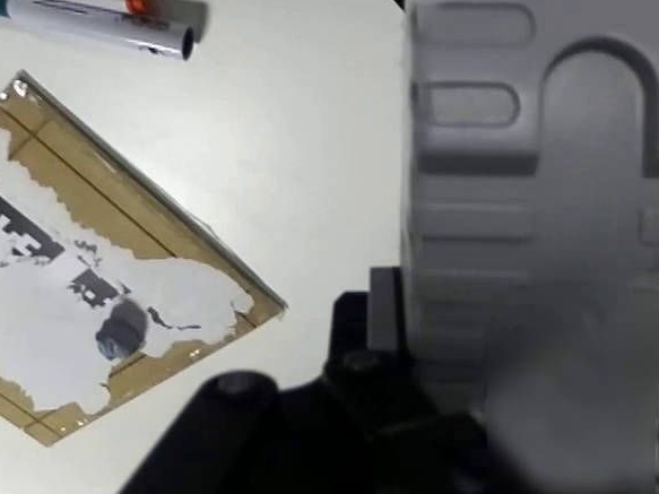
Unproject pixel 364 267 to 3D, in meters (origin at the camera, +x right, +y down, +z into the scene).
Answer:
(0.021, 0.012, 0.480)

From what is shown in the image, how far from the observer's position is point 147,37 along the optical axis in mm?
397

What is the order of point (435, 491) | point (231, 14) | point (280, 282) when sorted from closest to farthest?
point (435, 491), point (231, 14), point (280, 282)

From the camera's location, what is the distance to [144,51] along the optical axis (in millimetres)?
402

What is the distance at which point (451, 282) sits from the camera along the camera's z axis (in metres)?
0.132

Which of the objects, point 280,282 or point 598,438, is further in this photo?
point 280,282

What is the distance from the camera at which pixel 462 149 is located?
12.4cm

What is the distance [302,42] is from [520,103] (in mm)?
291

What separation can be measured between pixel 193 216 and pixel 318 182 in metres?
0.082

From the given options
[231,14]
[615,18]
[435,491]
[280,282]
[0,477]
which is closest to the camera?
[435,491]

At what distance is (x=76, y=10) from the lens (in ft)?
1.319

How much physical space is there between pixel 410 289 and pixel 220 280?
0.386 m

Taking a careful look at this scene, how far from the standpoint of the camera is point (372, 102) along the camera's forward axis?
0.410 metres

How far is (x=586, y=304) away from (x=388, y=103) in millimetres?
290

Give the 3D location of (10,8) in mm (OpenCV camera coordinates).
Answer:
(-152, -115, 409)

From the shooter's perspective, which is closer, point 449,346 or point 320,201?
point 449,346

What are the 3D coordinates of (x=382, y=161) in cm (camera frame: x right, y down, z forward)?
(2.8, -4.5, 43.1)

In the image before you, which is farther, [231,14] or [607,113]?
[231,14]

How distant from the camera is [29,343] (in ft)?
1.943

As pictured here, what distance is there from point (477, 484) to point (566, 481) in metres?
0.059

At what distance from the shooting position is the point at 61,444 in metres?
0.664

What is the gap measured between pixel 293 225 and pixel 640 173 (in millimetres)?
355

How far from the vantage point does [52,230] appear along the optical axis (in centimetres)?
51.6
